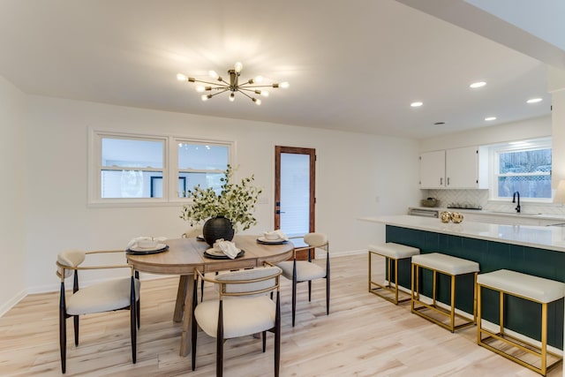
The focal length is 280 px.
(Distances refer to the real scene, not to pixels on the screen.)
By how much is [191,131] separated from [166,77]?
1488 mm

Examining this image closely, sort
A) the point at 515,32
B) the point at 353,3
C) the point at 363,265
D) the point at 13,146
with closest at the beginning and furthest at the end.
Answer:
the point at 515,32, the point at 353,3, the point at 13,146, the point at 363,265

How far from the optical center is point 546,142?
15.2 ft

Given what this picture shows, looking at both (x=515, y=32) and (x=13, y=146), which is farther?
(x=13, y=146)

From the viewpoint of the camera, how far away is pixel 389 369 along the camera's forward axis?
6.83 feet

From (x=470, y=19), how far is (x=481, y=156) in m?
4.83

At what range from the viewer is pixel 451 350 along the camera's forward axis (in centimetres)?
234

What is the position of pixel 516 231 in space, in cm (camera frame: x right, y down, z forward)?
(222, 41, 266)

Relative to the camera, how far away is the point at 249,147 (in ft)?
15.5

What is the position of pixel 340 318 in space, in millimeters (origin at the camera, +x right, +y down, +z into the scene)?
(600, 1348, 2904)

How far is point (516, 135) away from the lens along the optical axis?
473cm

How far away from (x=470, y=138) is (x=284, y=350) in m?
5.26

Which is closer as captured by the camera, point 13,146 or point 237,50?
point 237,50

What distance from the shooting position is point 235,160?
4594mm

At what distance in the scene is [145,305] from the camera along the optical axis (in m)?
3.21

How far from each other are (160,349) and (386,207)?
16.5 ft

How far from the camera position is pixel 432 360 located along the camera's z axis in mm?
2195

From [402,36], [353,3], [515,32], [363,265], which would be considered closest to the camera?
[515,32]

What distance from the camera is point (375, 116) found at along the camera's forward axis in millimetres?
4430

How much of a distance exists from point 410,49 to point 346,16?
2.52 ft

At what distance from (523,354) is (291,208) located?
349 centimetres

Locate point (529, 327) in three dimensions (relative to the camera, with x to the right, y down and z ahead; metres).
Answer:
(2.09, 1.18, 2.37)
